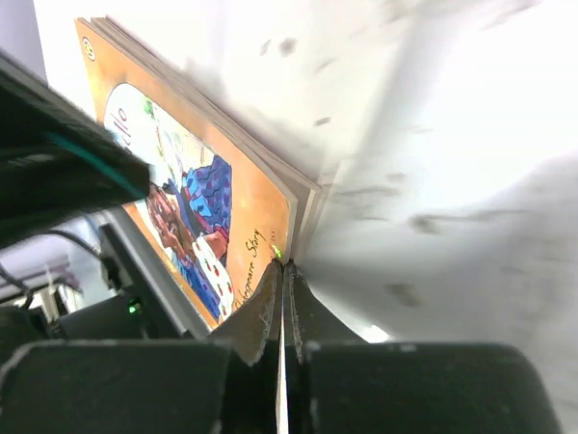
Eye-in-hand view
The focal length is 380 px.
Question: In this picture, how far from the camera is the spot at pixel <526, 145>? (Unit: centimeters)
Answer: 8 cm

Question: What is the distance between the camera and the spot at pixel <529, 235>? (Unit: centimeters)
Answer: 8 cm

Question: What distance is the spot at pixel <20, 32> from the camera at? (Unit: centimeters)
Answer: 40 cm

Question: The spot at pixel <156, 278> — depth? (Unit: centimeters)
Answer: 31 cm

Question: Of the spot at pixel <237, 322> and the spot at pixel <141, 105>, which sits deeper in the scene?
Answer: the spot at pixel <141, 105>

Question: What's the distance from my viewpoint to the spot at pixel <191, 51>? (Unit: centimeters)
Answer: 17 cm

